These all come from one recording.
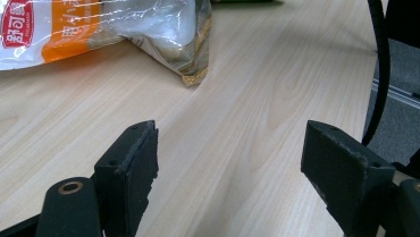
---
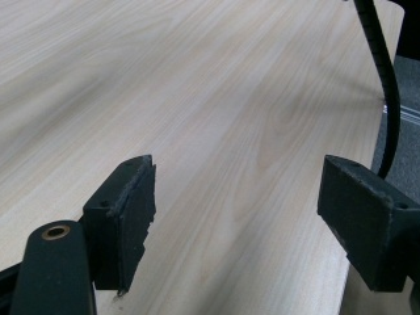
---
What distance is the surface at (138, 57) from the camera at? About 27.2 centimetres
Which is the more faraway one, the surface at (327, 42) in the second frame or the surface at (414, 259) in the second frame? The surface at (327, 42) in the second frame
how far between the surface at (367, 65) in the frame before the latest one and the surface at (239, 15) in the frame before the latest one About 15.1 centimetres
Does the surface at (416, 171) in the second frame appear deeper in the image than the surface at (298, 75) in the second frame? Yes
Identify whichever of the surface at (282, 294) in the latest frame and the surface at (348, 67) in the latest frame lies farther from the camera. The surface at (348, 67) in the latest frame
